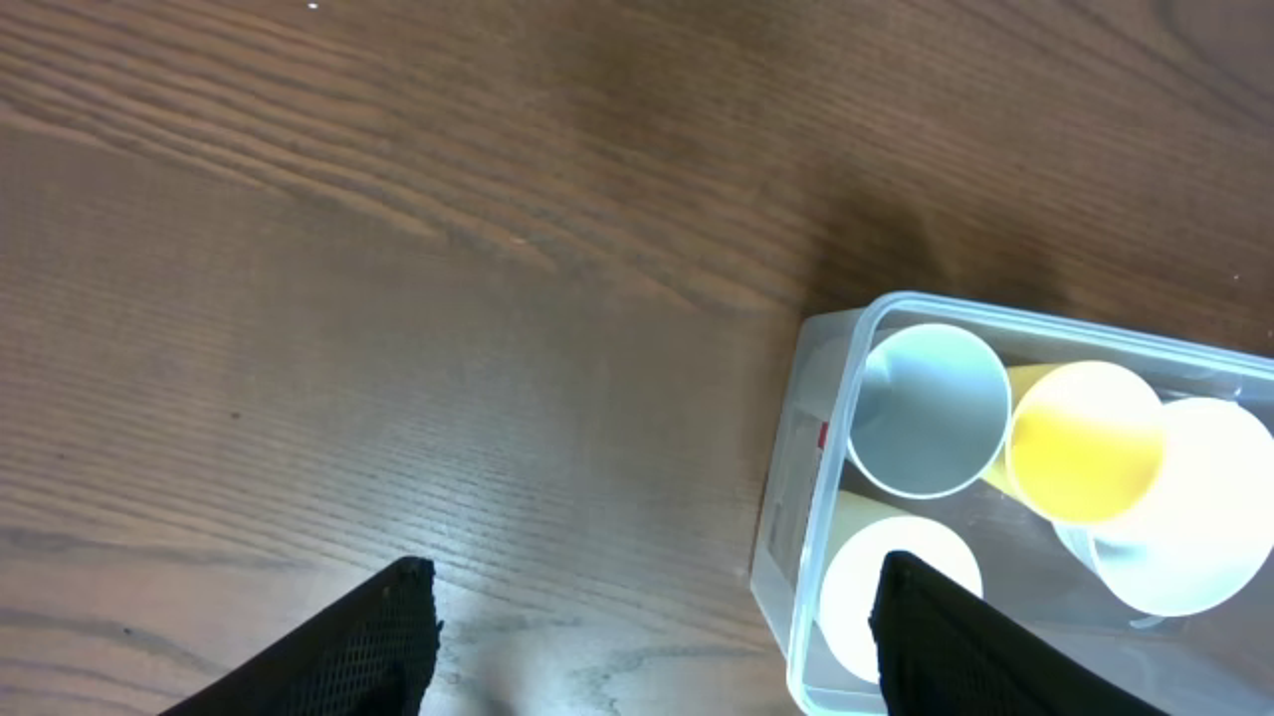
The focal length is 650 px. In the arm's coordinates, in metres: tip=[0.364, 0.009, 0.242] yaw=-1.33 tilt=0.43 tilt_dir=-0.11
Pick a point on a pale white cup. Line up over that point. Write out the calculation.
Pale white cup: pixel (1179, 553)
Spot straight below the gripper: (566, 394)
Gap right in the image ≈ 0.345 m
Gap up in the image ≈ -0.090 m
Image right, in the arm's axes = (cos(yaw), sin(yaw)) = (cos(-1.33), sin(-1.33)) = (0.238, -0.971)
Image up, in the arm's axes = (-sin(yaw), cos(yaw)) = (0.971, 0.238)
Move = gap right · image right + gap up · image up = 0.345 · (0.238, -0.971) + (-0.090) · (0.971, 0.238) = (-0.005, -0.356) m
New position = tip + move = (0.364, 0.009) + (-0.005, -0.356) = (0.359, -0.347) m
Length of the move = √((-0.005)² + (-0.356)²) = 0.356 m
Lined up before moving (within 0.02 m)? 0.356 ≥ 0.02, so no
